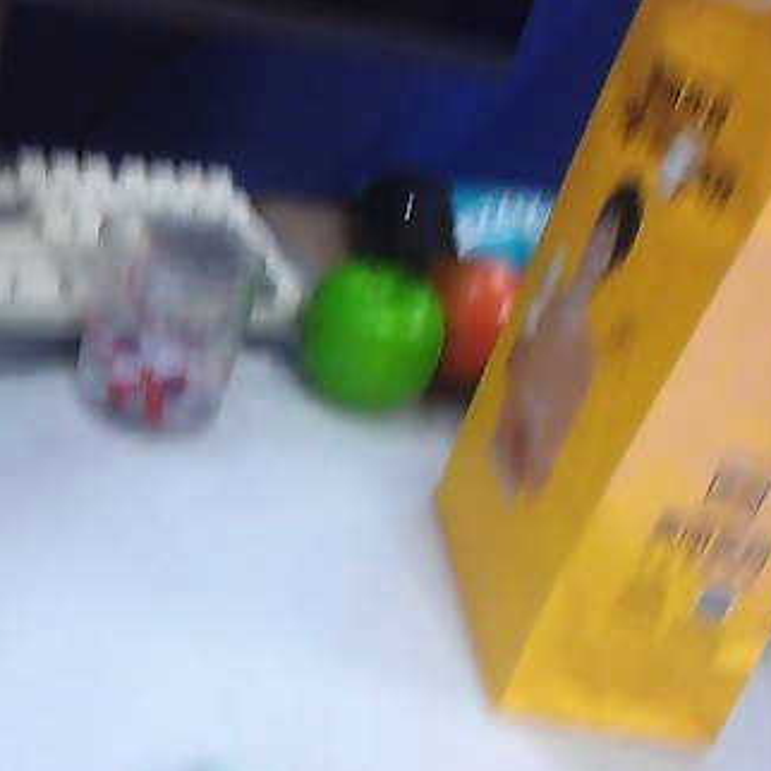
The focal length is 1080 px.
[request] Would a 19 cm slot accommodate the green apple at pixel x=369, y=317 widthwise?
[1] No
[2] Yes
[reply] 2
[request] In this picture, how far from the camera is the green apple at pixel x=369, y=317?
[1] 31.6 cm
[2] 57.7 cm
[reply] 2
